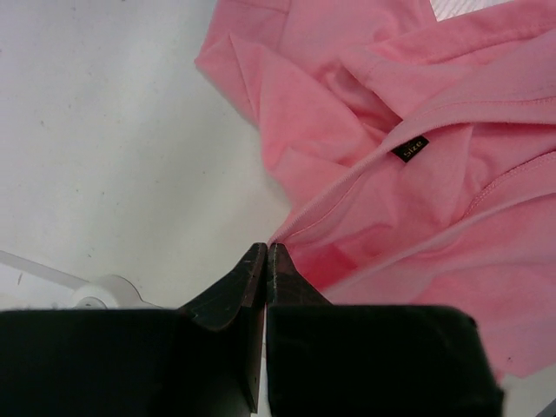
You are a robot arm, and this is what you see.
**Question:** In the actual world, the spot at (257,217) is how far from the spot at (53,52)?
**Answer:** ~23.9 centimetres

**Question:** How much distance separates the camera from the spot at (53,52)?
**Answer:** Somewhere near 30.0 centimetres.

**Question:** Report the depth value at the spot at (91,19).
**Answer:** Roughly 28.8 centimetres from the viewpoint.

**Question:** Looking at this photo, what's the depth of the spot at (358,219)?
**Answer:** The camera is 19.8 centimetres from the spot at (358,219).

**Question:** Out of the spot at (372,201) and the spot at (257,217), which one is the farther away?
**Answer:** I'd go with the spot at (257,217).

**Question:** does the spot at (330,52) sit further than 11 centimetres away from the lens
**Answer:** Yes

